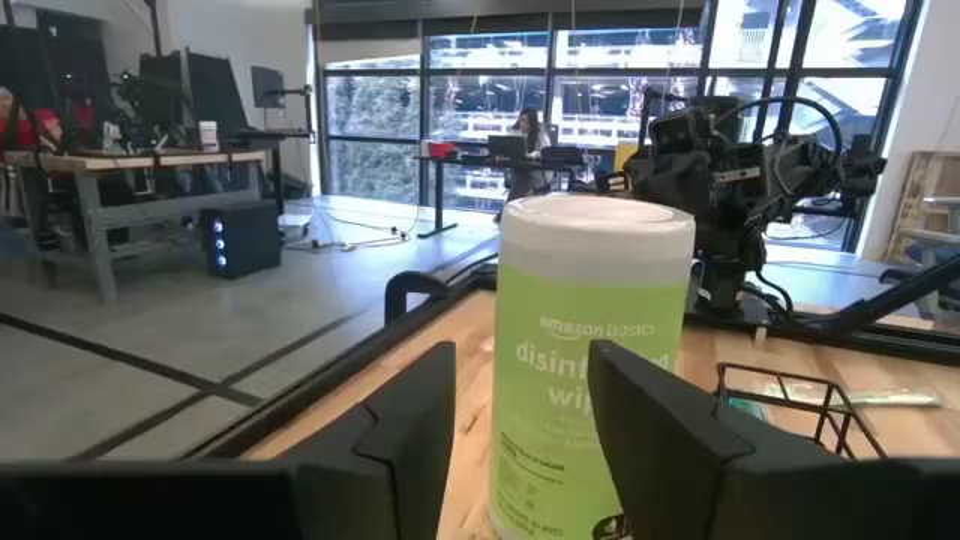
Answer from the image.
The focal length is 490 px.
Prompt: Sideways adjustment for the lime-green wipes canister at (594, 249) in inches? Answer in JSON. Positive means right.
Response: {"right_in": 1.7}

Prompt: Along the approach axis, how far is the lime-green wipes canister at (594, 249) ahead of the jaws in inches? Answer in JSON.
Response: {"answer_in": 4.9}

